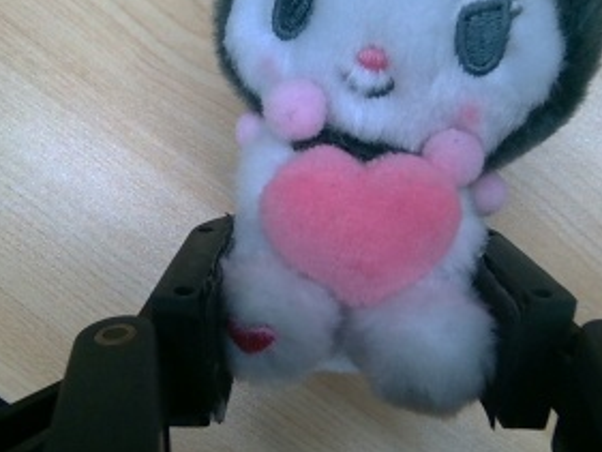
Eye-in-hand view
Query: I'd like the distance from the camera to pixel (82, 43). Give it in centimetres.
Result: 14.0 centimeters
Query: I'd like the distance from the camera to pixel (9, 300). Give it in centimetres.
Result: 14.8 centimeters
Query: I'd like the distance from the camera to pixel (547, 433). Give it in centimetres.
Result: 14.1 centimeters
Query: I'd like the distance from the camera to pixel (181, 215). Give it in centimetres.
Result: 14.2 centimeters
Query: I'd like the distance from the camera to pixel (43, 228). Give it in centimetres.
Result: 14.5 centimeters
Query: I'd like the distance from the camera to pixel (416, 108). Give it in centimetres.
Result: 6.4 centimeters
